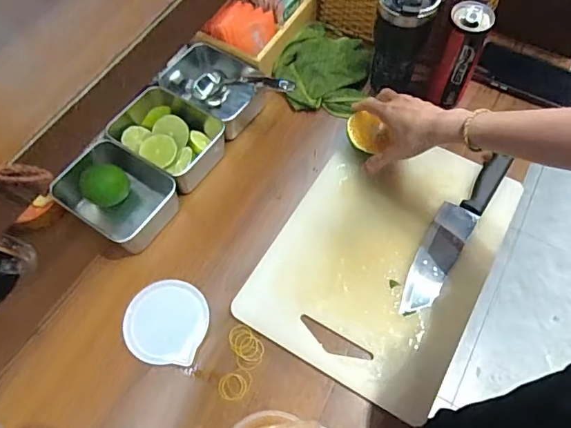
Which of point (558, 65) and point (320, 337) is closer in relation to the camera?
point (320, 337)

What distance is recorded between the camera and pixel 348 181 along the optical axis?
2.054ft

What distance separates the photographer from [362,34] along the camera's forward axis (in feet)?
2.47

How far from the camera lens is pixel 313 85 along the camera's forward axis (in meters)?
0.69

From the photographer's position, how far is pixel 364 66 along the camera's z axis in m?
0.69

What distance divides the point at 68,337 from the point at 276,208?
11.75 inches

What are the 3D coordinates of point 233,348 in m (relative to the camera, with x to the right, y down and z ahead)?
(-0.061, 0.156, 0.533)

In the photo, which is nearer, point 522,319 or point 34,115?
point 34,115

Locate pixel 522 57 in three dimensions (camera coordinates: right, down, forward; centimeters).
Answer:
(38.1, -25.2, 72.9)

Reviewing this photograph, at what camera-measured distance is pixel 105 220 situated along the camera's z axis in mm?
620

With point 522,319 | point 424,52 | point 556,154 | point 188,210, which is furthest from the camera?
point 522,319

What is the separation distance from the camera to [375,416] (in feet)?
1.62

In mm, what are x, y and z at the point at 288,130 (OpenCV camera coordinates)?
(5, -125, 681)

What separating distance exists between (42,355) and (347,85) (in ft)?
1.78

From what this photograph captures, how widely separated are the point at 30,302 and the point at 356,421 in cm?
40.9

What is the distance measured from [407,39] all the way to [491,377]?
1.02 meters

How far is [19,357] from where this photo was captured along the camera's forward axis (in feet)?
1.75

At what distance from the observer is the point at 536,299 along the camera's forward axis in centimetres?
136.5

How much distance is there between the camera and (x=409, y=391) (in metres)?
0.50

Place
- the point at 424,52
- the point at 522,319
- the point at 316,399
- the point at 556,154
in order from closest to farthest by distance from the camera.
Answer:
1. the point at 556,154
2. the point at 316,399
3. the point at 424,52
4. the point at 522,319

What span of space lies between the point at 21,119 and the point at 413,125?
61.9 centimetres

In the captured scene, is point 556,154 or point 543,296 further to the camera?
point 543,296

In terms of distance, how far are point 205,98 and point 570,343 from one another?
49.04 inches
